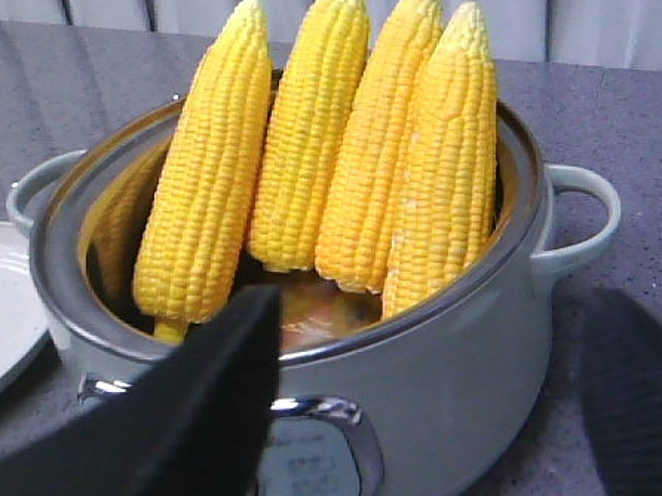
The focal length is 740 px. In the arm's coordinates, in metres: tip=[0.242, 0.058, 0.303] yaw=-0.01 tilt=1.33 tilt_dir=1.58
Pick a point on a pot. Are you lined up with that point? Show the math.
Pot: at (398, 410)
Spot straight below the gripper: below the image
Error right in the image: about -0.024 m
Error up in the image: about 0.093 m
Image right, in the arm's axes = (cos(yaw), sin(yaw)) = (cos(-0.01), sin(-0.01)) = (1.000, -0.010)
Image up, in the arm's axes = (-sin(yaw), cos(yaw)) = (0.010, 1.000)
Move = error right * image right + error up * image up = -0.024 * (1.000, -0.010) + 0.093 * (0.010, 1.000) = (-0.023, 0.093) m
Goal = tip + move = (0.242, 0.058) + (-0.023, 0.093) = (0.219, 0.151) m
Distance to move = sqrt((-0.023)^2 + 0.093^2) = 0.096 m
Lined up (within 0.02 m)? 0.096 >= 0.02, so no
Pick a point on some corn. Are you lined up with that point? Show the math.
Corn: at (187, 262)
Spot straight below the gripper: below the image
Error right in the image: about -0.136 m
Error up in the image: about 0.195 m
Image right, in the arm's axes = (cos(yaw), sin(yaw)) = (cos(-0.01), sin(-0.01)) = (1.000, -0.010)
Image up, in the arm's axes = (-sin(yaw), cos(yaw)) = (0.010, 1.000)
Move = error right * image right + error up * image up = -0.136 * (1.000, -0.010) + 0.195 * (0.010, 1.000) = (-0.134, 0.196) m
Goal = tip + move = (0.242, 0.058) + (-0.134, 0.196) = (0.108, 0.254) m
Distance to move = sqrt((-0.134)^2 + 0.196^2) = 0.237 m
Lined up (within 0.02 m)? 0.237 >= 0.02, so no
